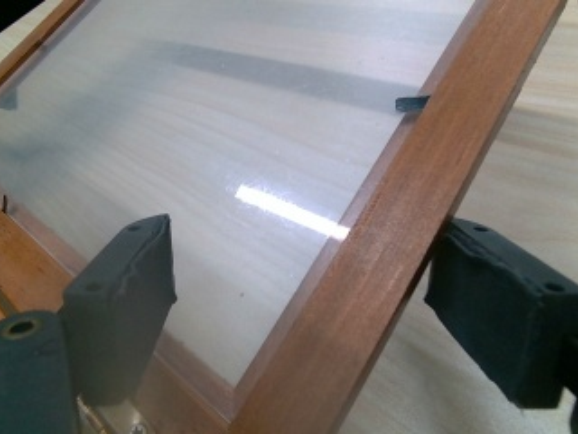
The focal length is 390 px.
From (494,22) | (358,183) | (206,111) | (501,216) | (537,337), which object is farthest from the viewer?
(206,111)

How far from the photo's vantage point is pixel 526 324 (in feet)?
0.224

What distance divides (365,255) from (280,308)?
73 millimetres

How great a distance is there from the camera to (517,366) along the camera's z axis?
2.78 inches

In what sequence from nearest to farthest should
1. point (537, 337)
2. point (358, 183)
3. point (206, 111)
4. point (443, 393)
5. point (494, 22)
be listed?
point (537, 337) < point (494, 22) < point (443, 393) < point (358, 183) < point (206, 111)

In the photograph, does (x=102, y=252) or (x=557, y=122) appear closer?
(x=102, y=252)

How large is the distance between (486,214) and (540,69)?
0.086 m

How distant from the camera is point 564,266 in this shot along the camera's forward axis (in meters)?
0.134

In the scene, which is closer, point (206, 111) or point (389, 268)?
point (389, 268)

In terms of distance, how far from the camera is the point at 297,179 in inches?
7.27

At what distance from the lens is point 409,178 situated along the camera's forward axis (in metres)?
0.087

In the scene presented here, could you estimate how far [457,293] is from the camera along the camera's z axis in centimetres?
8.4

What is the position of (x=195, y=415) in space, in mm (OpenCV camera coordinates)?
(-18, 38, 74)

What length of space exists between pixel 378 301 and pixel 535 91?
6.13 inches

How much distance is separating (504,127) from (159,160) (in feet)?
0.565

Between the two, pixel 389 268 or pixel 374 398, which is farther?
pixel 374 398

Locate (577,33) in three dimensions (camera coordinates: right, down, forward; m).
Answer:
(0.137, -0.087, 0.194)

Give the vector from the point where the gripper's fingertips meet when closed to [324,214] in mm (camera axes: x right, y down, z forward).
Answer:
(13, -8, 57)

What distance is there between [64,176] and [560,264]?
0.253 m

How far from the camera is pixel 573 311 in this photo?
0.218 ft

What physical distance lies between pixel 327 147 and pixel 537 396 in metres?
0.140

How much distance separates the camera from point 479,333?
80mm

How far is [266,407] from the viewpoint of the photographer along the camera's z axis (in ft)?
0.238

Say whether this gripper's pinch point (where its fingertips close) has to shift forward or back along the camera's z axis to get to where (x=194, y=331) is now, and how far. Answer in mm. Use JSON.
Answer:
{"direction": "forward", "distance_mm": 39}

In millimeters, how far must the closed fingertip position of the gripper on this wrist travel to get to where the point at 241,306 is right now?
54

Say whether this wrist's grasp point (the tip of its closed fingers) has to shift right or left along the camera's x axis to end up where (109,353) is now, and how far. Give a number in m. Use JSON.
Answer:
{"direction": "left", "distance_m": 0.034}

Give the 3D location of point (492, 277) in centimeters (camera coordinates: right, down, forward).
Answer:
(3.7, 1.1, 7.5)
